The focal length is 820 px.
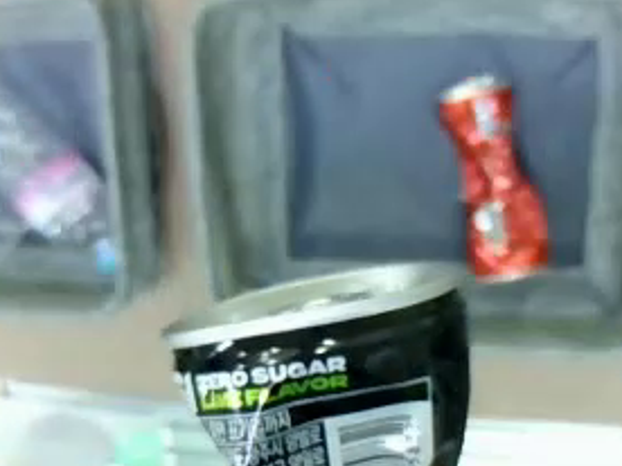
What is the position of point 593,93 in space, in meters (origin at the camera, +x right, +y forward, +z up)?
(0.181, 0.508, 0.093)

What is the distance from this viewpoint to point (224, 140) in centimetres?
54.6

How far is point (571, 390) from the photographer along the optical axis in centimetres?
56.9

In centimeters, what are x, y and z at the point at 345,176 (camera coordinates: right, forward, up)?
(2.4, 56.1, 3.9)

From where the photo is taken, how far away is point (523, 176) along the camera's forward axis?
503 millimetres

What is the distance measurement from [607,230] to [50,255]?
41.4 cm

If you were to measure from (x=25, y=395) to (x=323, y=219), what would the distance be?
460mm

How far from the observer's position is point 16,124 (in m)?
0.583

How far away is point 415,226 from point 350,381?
1.477ft

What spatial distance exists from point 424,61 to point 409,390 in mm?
439

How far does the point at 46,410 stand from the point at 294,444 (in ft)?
2.617

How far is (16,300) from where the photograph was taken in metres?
0.582

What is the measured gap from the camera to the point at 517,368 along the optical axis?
574 millimetres

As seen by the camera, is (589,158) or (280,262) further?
(280,262)

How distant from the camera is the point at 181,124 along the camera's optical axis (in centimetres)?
58.3

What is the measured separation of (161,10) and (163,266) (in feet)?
0.624

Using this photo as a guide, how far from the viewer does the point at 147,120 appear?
557mm

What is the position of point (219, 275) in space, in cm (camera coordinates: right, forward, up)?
(-5.9, 53.5, -2.7)

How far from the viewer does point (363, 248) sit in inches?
22.52
